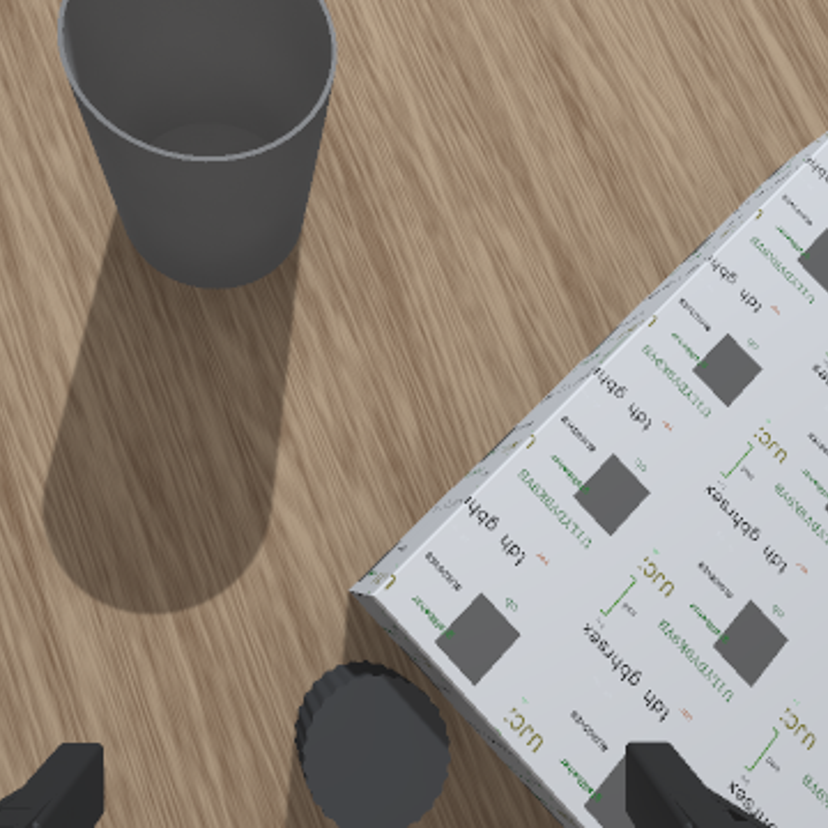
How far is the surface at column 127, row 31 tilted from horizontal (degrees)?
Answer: 89
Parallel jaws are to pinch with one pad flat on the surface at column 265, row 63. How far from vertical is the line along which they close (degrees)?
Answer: 89
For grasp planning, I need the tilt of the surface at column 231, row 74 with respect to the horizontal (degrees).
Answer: 89
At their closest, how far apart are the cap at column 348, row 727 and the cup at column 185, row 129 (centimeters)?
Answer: 13.7
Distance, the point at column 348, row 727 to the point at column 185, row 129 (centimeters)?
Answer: 21.5
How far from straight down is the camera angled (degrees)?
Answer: 18
